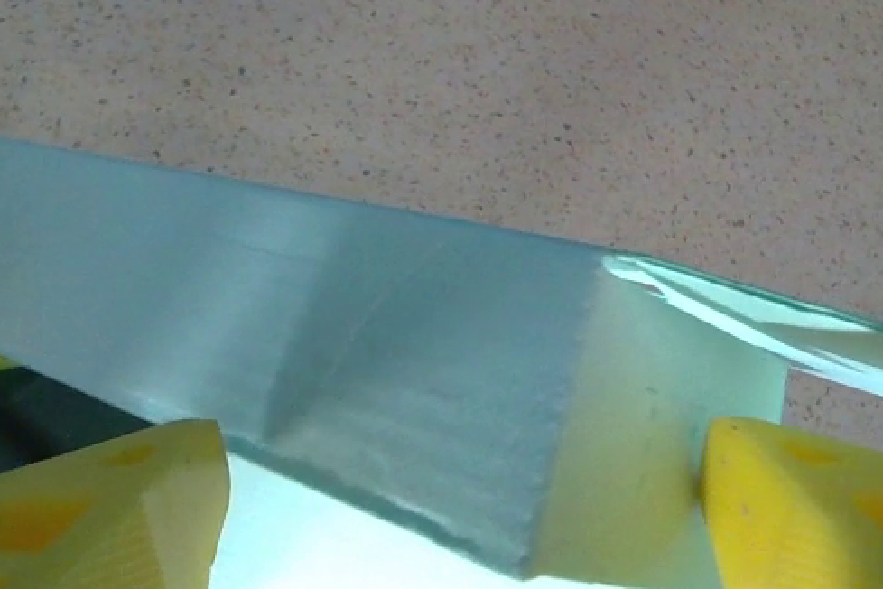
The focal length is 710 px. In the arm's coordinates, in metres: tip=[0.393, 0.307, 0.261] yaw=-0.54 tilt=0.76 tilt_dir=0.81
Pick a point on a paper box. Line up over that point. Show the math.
Paper box: pixel (322, 329)
Where the gripper would land: (462, 454)
Error right in the image ≈ -0.019 m
Error up in the image ≈ 0.016 m
Image right, in the arm's axes = (cos(yaw), sin(yaw)) = (cos(-0.54), sin(-0.54)) = (0.858, -0.514)
Image up, in the arm's axes = (-sin(yaw), cos(yaw)) = (0.514, 0.858)
Move = error right × image right + error up × image up = -0.019 × (0.858, -0.514) + 0.016 × (0.514, 0.858) = (-0.008, 0.023) m
Goal = tip + move = (0.393, 0.307) + (-0.008, 0.023) = (0.385, 0.330) m
Distance to move = √((-0.008)² + 0.023²) = 0.024 m
Lined up before the move (within 0.02 m)? 0.024 ≥ 0.02, so no
